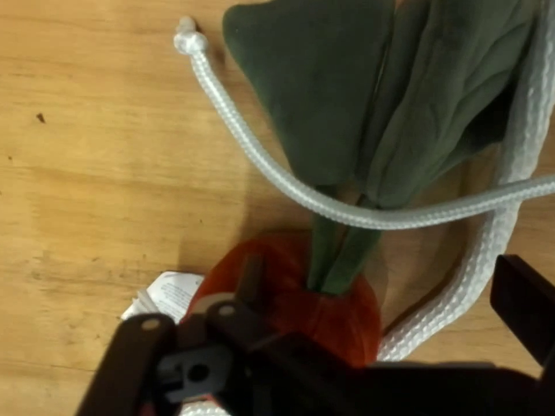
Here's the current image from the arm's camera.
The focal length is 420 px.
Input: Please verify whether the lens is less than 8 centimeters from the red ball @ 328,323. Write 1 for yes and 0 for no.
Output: 0
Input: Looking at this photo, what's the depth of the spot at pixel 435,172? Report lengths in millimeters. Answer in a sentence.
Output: The distance from the camera to the spot at pixel 435,172 is 156 millimeters.
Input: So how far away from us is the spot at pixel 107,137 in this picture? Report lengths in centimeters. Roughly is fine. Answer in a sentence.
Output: The spot at pixel 107,137 has a depth from the camera of 20 centimeters.
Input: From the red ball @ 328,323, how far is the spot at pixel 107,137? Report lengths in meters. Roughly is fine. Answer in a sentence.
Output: The red ball @ 328,323 and the spot at pixel 107,137 sit about 0.13 meters from each other.
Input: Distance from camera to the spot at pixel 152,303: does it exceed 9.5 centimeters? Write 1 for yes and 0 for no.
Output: 1
